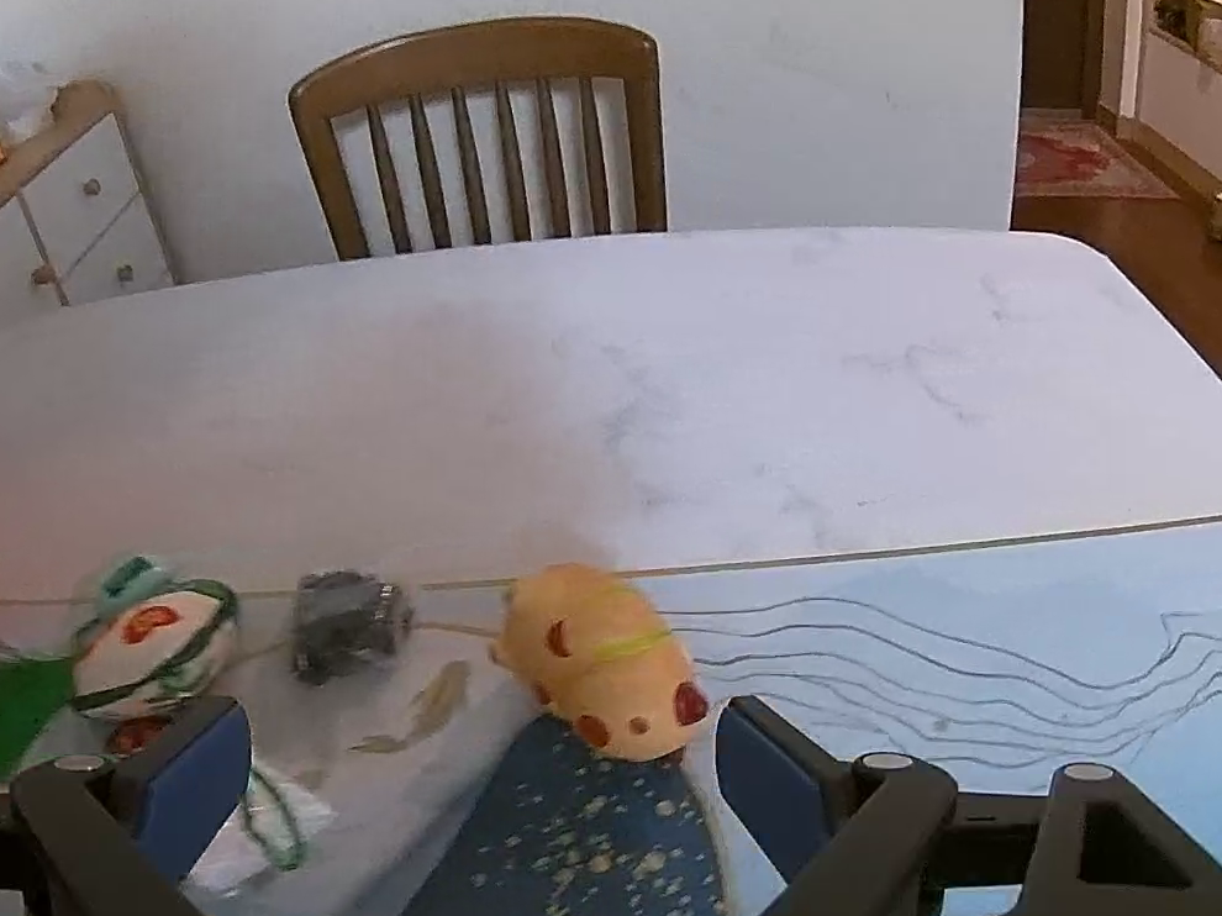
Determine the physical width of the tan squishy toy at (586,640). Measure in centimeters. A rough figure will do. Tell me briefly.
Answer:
Approximately 5cm.
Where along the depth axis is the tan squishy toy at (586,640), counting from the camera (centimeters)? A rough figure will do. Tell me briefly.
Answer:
29cm, roughly.
